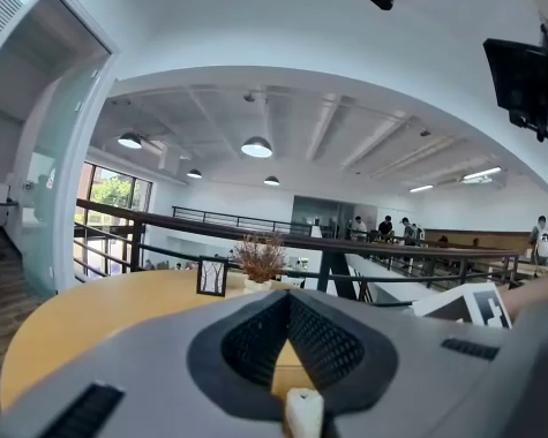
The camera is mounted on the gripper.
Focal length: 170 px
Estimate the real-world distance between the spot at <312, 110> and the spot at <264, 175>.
2.76 metres.

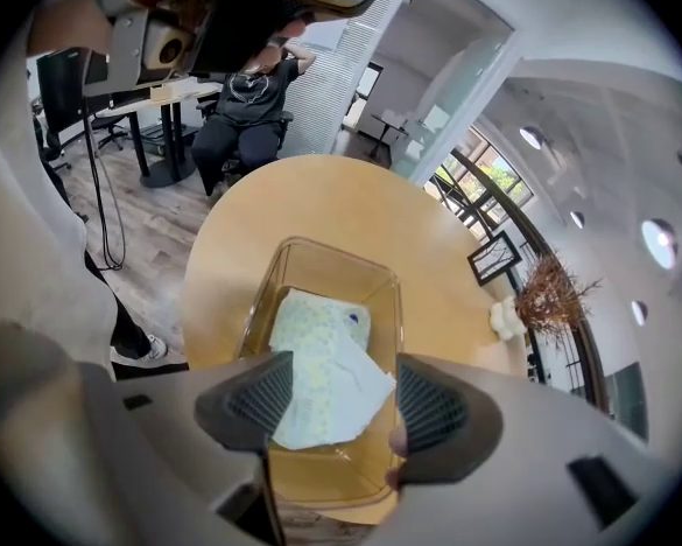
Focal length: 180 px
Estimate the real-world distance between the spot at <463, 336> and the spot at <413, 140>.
2.26 metres.

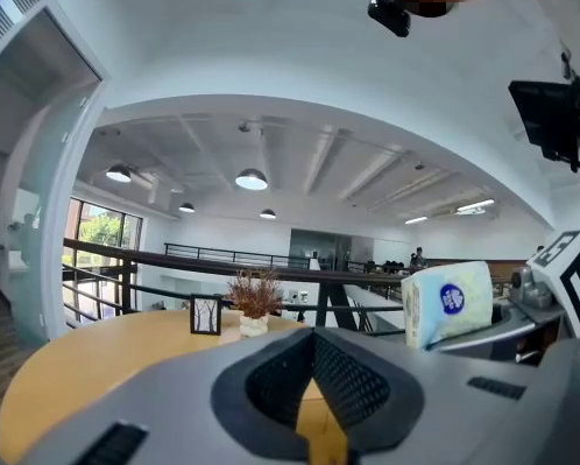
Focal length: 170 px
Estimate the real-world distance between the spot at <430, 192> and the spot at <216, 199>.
6.21 metres.

